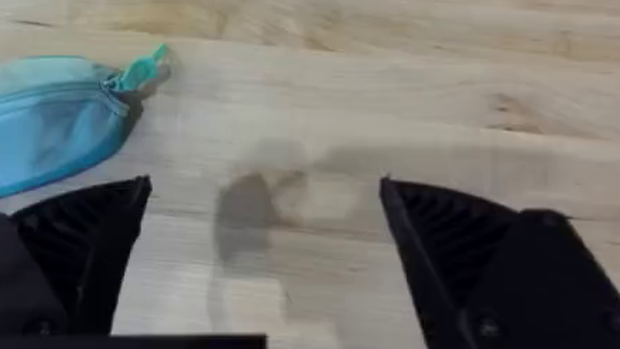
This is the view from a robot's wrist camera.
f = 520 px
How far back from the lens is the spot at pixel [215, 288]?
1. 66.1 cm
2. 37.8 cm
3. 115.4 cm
2. 37.8 cm
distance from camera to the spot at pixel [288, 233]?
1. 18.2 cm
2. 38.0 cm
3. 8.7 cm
2. 38.0 cm
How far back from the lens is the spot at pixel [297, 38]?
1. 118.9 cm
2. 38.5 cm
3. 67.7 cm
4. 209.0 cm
2. 38.5 cm
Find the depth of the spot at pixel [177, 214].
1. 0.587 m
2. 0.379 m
2. 0.379 m
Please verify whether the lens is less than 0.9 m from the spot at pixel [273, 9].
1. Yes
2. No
1. Yes
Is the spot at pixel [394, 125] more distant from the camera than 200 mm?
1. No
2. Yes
2. Yes
